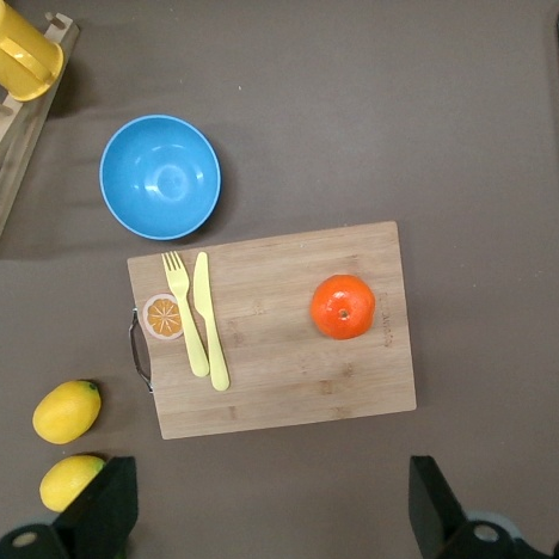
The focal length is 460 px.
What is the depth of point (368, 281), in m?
0.56
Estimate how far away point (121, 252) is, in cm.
57.6
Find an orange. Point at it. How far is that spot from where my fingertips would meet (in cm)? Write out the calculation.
Where the fingertips would meet: pixel (274, 466), depth ≈ 16.4 cm
Orange: pixel (343, 299), depth ≈ 50.4 cm
Ahead = object depth - fingertip depth = 50.4 - 16.4 = 34.0 cm
Right of the fingertips ≈ 5.4 cm
Down from the fingertips ≈ -5.4 cm
Straight-line distance = sqrt(ahead^2 + right^2 + down^2) = sqrt(34.0^2 + 5.4^2 + (-5.4)^2) = 34.8 cm
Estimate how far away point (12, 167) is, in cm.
54.6
